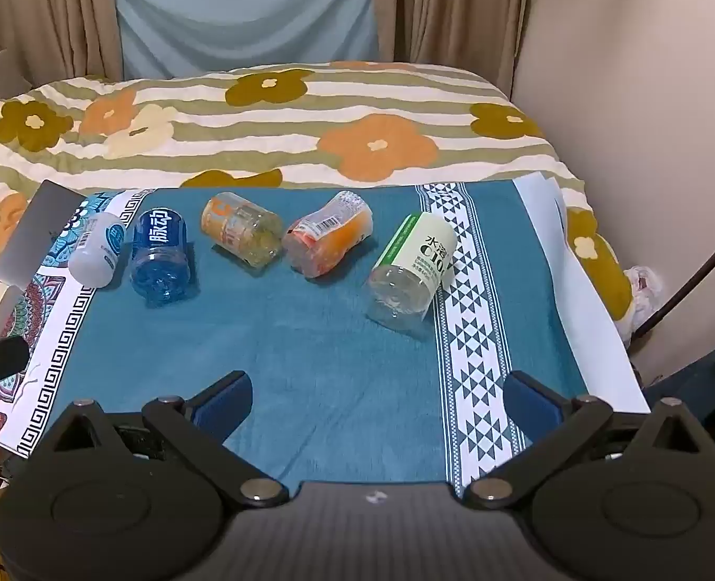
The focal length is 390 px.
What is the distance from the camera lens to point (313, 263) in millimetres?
376

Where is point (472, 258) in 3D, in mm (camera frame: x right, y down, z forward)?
(128, -36, 424)

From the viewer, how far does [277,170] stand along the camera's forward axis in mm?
807

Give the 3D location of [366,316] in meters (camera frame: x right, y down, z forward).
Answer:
(0.009, 0.025, 0.376)

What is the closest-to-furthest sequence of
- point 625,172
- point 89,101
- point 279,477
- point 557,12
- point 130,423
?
1. point 130,423
2. point 279,477
3. point 625,172
4. point 557,12
5. point 89,101

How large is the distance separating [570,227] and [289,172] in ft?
1.891

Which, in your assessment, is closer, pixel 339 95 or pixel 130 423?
pixel 130 423

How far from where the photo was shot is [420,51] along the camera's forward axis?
1305 millimetres

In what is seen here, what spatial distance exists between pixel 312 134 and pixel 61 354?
2.521ft

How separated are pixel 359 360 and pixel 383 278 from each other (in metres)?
0.076

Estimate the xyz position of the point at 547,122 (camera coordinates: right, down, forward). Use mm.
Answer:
(624, -553, 1102)

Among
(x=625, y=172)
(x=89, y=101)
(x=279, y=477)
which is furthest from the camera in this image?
(x=89, y=101)

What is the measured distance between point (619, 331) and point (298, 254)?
0.563 meters

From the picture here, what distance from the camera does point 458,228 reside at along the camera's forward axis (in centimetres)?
45.3

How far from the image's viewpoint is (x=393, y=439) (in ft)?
0.991

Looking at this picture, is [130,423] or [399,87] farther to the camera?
[399,87]

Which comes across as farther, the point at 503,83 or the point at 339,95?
the point at 503,83

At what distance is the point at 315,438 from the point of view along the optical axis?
30.3cm

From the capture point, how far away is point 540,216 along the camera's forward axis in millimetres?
449

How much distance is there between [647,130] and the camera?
65.5 centimetres

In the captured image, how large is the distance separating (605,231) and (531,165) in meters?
0.324

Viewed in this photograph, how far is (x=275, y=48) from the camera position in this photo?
4.535ft
